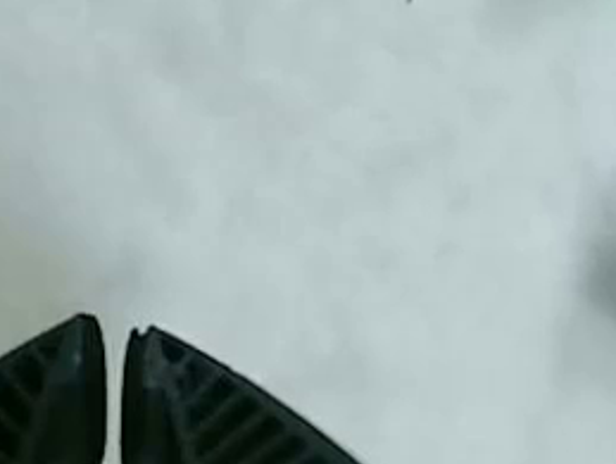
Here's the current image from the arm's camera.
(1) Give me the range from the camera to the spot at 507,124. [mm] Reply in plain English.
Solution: The depth is 194 mm.
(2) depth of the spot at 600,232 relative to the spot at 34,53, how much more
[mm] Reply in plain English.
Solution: Roughly 31 mm.
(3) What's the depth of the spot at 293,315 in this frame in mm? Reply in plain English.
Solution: Looks like 179 mm.
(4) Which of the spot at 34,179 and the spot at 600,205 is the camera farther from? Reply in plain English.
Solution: Probably the spot at 600,205.
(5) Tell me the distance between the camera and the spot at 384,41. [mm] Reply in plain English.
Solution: The camera is 187 mm from the spot at 384,41.
